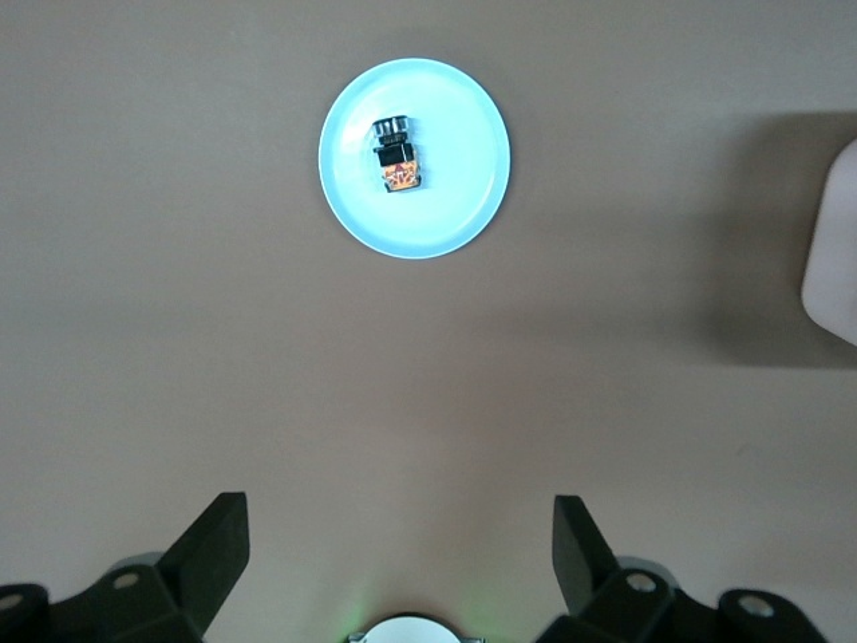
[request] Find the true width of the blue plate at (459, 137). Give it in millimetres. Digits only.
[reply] 185
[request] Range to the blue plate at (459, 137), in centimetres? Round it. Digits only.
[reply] 51
